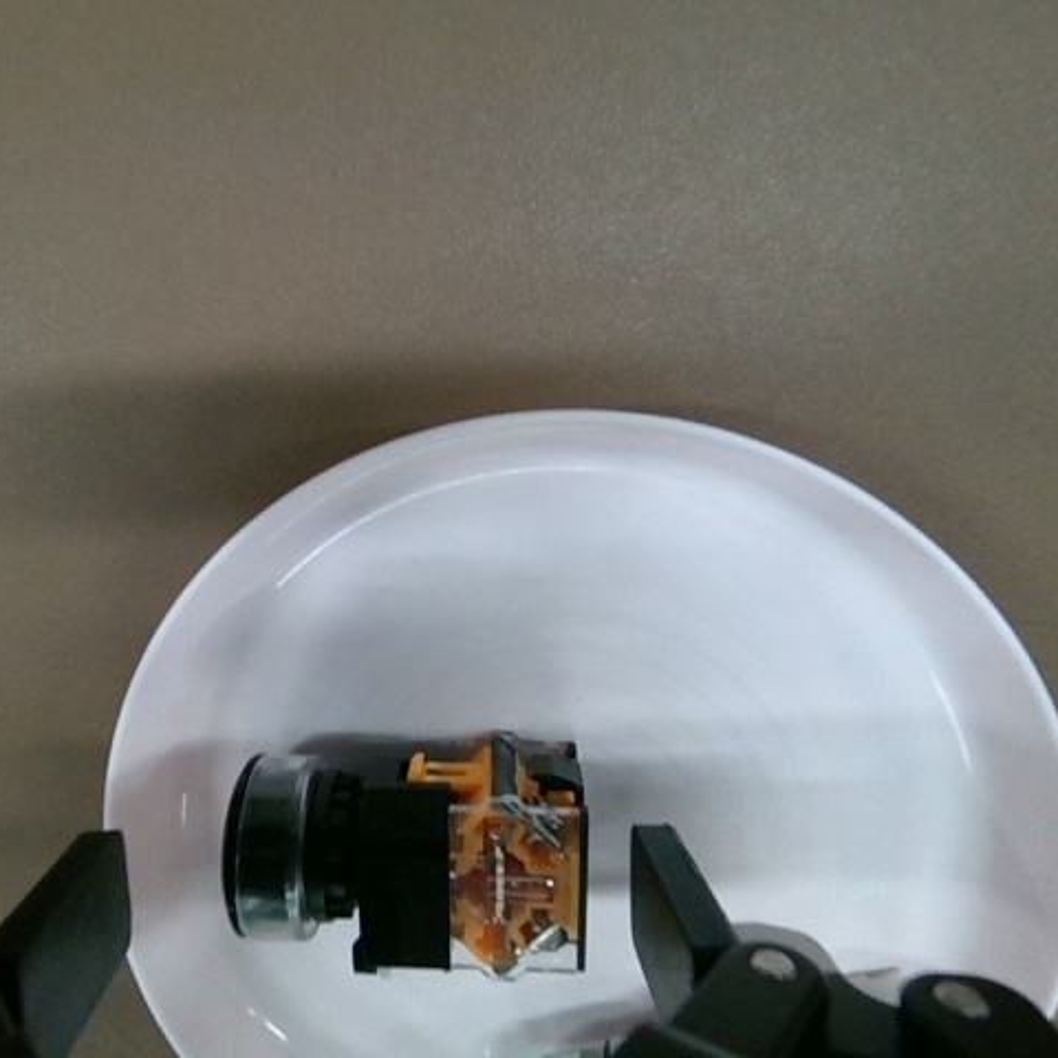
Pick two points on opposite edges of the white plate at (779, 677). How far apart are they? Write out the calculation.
Physical size ≈ 17.6 cm
Edges: (111, 770), (1046, 690)
Size in pixels = √((1046 − 111)² + (770 − 690)²) = 938 px
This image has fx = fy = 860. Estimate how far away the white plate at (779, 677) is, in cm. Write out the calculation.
Depth = focal length × physical size / size in pixels = 860 × 17.6 / 938 = 16.1 cm
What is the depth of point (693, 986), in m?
0.112
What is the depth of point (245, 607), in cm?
16.8
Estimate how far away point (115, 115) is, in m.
0.159
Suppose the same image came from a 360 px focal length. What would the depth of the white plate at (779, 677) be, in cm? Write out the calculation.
Depth = focal length × physical size / size in pixels = 360 × 17.6 / 938 = 6.8 cm
